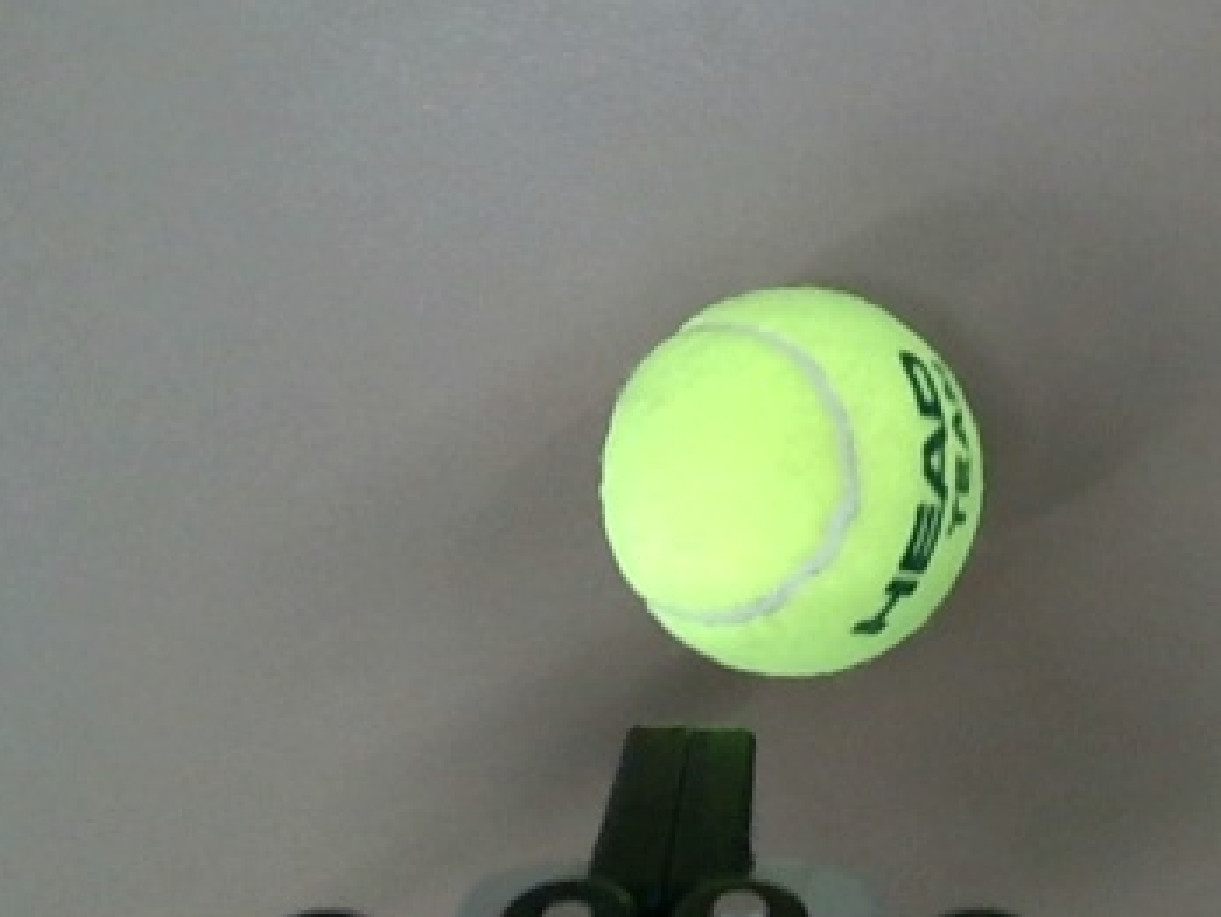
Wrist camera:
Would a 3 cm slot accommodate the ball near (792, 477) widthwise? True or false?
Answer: false
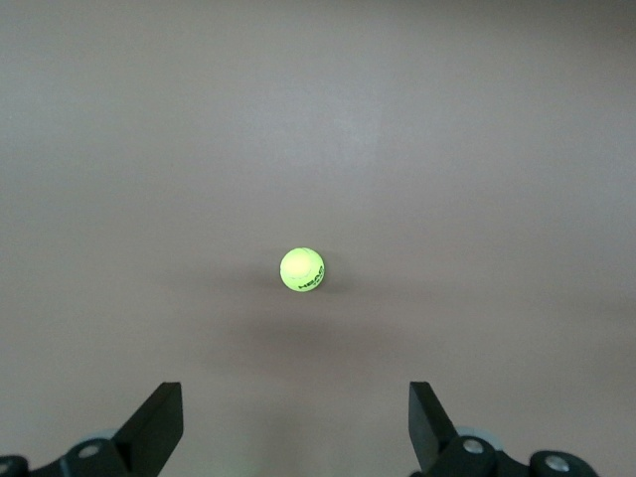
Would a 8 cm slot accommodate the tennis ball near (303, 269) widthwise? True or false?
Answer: true
